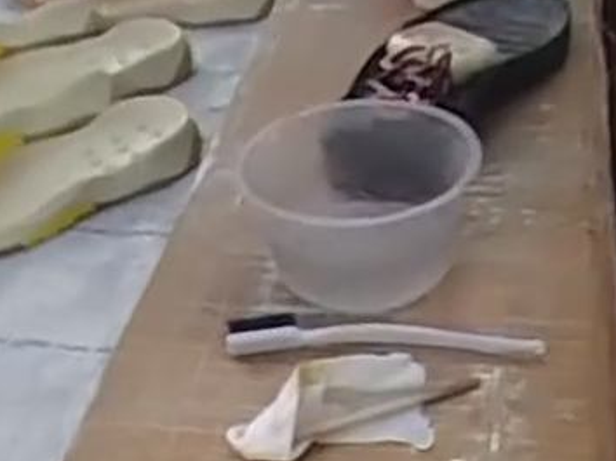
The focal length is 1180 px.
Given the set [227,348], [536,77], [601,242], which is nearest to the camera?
[227,348]

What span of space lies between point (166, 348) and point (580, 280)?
24.2 cm

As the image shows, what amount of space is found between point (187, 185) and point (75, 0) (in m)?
0.337

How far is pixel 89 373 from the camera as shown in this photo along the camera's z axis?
0.704m

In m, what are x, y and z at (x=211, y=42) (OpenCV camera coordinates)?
(-0.089, -0.174, 1.094)

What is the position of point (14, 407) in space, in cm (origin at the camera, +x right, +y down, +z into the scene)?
(-16.8, 10.2, 68.8)

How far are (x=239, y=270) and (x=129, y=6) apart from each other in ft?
1.580

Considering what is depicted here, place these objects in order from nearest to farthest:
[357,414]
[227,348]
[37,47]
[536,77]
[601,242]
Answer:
[357,414] → [227,348] → [601,242] → [536,77] → [37,47]

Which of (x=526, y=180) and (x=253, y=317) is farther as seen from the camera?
(x=526, y=180)

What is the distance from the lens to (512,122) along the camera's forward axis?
826mm

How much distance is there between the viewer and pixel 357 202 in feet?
2.488

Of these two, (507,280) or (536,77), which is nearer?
(507,280)

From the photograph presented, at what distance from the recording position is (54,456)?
0.652 m

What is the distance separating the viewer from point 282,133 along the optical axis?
2.353 ft

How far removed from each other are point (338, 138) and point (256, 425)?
0.710ft

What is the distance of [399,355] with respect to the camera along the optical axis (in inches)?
24.07

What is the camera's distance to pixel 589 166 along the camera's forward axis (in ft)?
2.574

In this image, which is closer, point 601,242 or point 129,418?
point 129,418

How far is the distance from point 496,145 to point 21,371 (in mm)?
344

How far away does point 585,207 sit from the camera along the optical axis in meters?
0.750

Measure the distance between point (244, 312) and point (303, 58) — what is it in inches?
14.78

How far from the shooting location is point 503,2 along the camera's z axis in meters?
0.970

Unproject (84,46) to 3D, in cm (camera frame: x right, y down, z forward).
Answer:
(-20.2, -16.7, 107.3)
